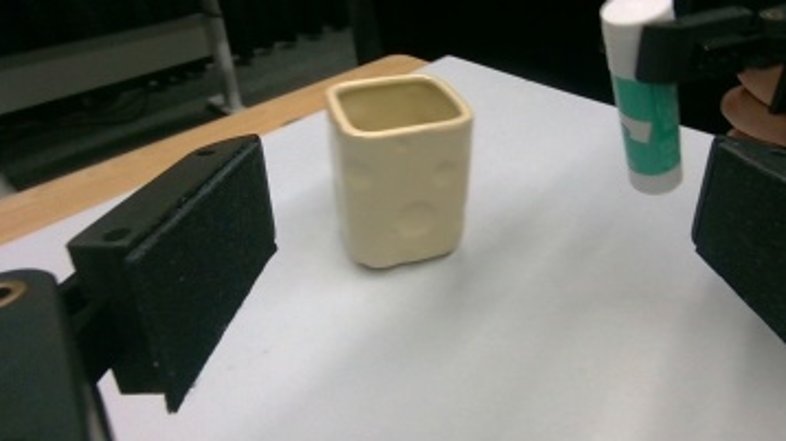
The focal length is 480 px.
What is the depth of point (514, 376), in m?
0.26
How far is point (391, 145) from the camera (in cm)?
26.9
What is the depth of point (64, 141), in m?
1.71
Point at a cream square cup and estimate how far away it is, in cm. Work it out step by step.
Pixel: (413, 227)
Edge pixels: (397, 78), (412, 259)
Span in pixels = sqrt((412 - 397)**2 + (259 - 78)**2) = 182 px
Real span ~ 12.6 cm
Distance = focal length * real span / span in pixels = 480 * 12.6 / 182 = 33.2 cm
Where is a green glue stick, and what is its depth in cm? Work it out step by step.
Pixel: (635, 7)
Edge pixels: (615, 92), (674, 89)
Span in pixels = sqrt((674 - 615)**2 + (92 - 89)**2) = 59 px
Real span ~ 2.4 cm
Distance = focal length * real span / span in pixels = 480 * 2.4 / 59 = 19.5 cm
